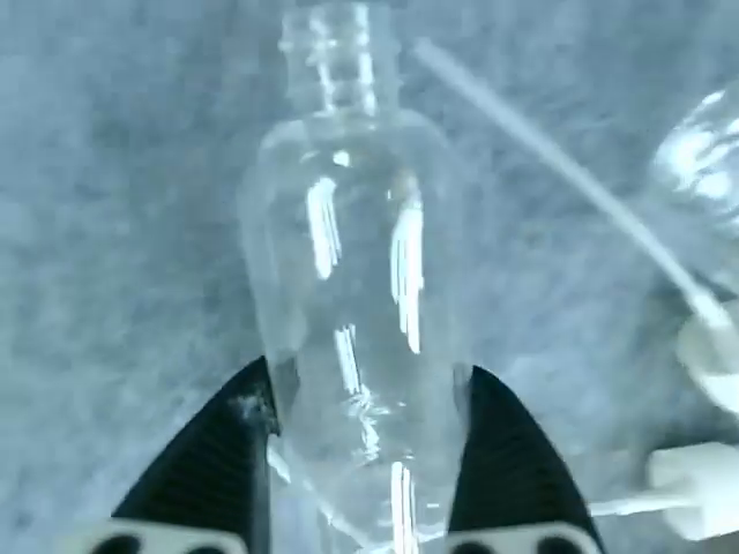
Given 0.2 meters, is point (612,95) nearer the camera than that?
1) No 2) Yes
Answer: 2
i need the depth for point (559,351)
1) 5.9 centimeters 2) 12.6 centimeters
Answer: 2
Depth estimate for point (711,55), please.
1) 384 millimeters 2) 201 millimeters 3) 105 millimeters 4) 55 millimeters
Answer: 3
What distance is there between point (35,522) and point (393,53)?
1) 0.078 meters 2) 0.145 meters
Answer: 2
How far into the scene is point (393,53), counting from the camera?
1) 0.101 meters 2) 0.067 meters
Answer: 1
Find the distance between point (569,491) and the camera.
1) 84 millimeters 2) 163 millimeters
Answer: 1
